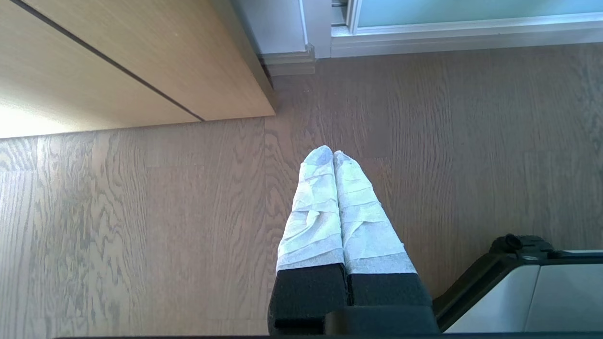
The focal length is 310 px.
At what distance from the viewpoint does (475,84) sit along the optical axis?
661 mm

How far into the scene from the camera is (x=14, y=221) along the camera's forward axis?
2.300ft

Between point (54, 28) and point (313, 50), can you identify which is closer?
point (54, 28)

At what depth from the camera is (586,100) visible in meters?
0.64

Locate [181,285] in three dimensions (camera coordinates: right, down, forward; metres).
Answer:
(-0.254, 0.247, 0.654)

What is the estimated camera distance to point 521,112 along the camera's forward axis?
650mm

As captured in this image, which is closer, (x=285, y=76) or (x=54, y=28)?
(x=54, y=28)

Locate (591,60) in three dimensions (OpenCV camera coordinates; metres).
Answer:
(0.604, -0.227, 0.647)

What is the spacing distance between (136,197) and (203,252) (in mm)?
192

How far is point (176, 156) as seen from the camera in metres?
0.68

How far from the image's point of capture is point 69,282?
0.68 metres

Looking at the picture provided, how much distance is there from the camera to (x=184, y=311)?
650 mm

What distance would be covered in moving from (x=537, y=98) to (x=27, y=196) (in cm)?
113.9

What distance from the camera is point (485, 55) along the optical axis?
0.67 m

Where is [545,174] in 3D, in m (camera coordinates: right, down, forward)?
(0.503, 0.010, 0.636)

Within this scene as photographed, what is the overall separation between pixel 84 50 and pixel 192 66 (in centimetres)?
11.9

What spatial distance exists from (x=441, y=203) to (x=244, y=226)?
414mm

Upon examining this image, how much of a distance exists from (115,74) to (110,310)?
1.716 feet

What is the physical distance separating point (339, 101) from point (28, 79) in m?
0.52

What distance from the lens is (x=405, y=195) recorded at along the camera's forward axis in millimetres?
652

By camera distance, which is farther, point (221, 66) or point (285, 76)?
point (285, 76)
